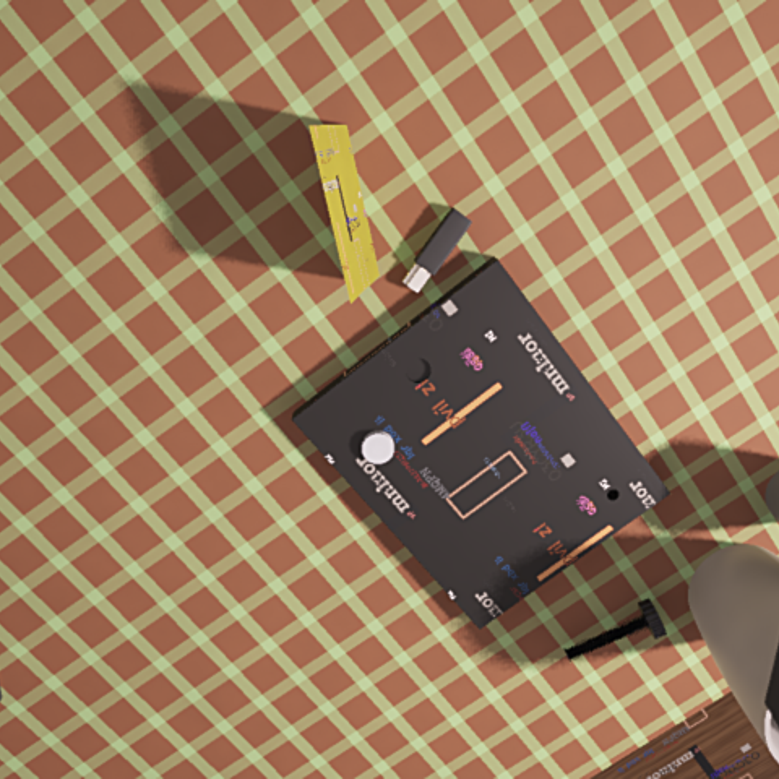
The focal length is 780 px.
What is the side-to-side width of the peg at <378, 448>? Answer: 0.02 m
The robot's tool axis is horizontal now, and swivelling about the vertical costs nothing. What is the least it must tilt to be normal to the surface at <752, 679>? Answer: 1°
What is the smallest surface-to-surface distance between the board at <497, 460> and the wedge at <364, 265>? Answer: 0.04 m
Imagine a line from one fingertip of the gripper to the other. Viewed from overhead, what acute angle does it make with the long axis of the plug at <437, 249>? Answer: 56°
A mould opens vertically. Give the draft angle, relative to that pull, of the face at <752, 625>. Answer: 2°
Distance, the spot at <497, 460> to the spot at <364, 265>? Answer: 0.16 m
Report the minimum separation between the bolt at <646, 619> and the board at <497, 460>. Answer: 0.06 m
